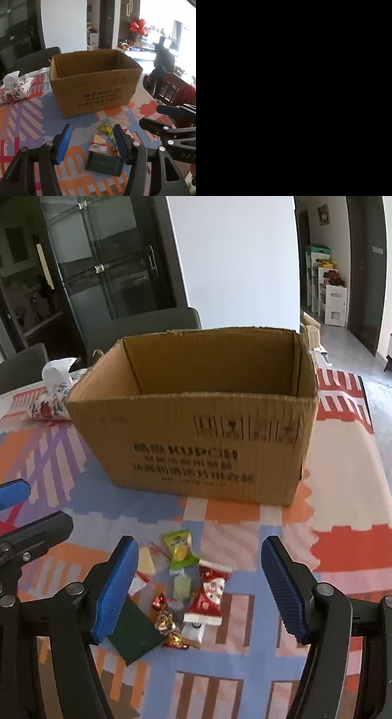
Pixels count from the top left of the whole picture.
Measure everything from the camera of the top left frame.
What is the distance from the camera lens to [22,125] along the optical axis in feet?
0.78

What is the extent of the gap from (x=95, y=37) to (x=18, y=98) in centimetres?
352.7

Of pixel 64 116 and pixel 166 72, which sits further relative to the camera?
pixel 166 72

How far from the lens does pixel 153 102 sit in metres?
0.34

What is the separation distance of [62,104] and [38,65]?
0.50 metres

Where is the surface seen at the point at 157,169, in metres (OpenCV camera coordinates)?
(0.050, 0.055, 0.045)

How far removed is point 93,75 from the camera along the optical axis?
186 mm

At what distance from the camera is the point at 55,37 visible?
96.1 centimetres

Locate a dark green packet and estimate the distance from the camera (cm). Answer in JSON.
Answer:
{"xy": [104, 166], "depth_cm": 17.7}

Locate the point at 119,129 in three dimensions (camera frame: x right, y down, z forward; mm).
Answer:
(25, 36, 101)

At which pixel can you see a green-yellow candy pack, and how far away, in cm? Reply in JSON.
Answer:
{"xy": [105, 127], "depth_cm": 25.1}

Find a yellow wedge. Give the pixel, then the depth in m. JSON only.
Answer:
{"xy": [99, 142], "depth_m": 0.219}

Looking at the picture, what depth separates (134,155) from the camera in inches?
2.55

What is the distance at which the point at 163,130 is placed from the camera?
0.281ft

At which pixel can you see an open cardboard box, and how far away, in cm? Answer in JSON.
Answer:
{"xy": [93, 90], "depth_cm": 21.9}

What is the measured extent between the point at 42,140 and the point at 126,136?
0.24m

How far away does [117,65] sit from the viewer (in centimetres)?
34.2

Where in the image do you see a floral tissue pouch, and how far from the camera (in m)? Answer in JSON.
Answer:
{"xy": [17, 90], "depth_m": 0.282}

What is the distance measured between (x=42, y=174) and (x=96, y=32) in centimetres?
385.3

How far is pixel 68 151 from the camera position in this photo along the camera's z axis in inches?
8.06

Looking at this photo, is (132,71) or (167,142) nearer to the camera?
(167,142)

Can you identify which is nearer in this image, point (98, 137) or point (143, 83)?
point (98, 137)

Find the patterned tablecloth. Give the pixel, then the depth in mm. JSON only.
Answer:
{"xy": [18, 120], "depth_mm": 245}
